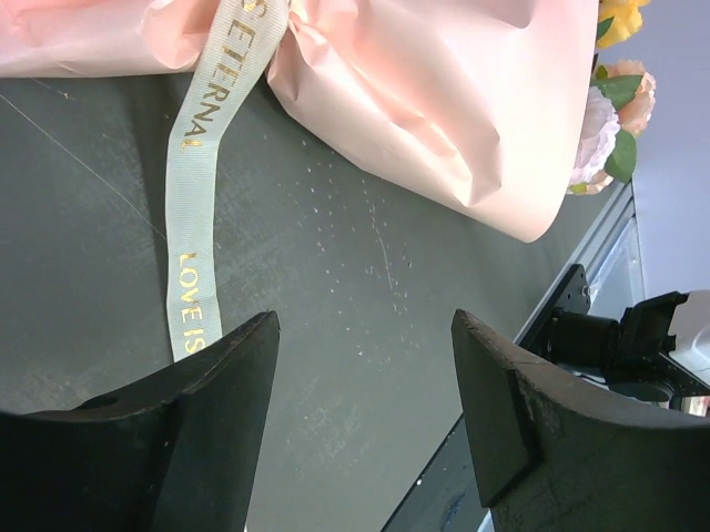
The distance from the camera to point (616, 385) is 40 cm.
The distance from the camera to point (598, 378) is 44 cm.
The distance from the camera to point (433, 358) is 35 cm.
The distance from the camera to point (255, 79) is 18 cm.
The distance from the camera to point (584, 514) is 6 cm.
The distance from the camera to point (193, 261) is 21 cm.
